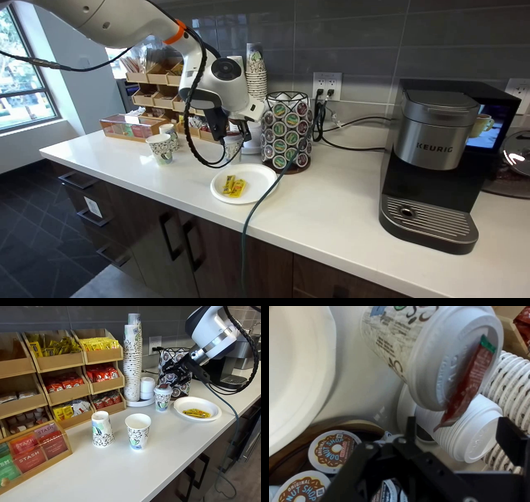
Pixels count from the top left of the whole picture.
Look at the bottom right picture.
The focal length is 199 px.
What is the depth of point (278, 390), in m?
0.18
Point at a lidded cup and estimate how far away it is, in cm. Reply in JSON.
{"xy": [404, 344], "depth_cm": 14.4}
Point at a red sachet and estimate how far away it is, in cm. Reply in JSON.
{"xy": [467, 384], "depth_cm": 14.6}
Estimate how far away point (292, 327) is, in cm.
16.4
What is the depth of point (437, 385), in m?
0.14
